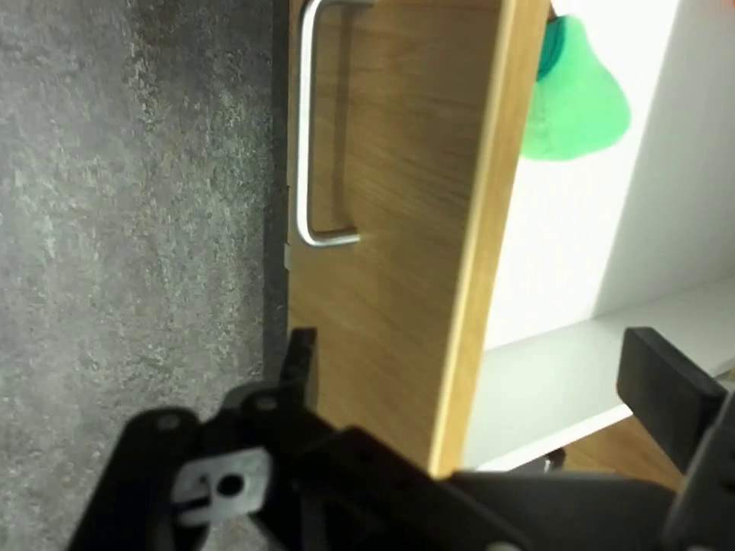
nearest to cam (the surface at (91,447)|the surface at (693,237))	The surface at (693,237)
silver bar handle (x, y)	(305,138)
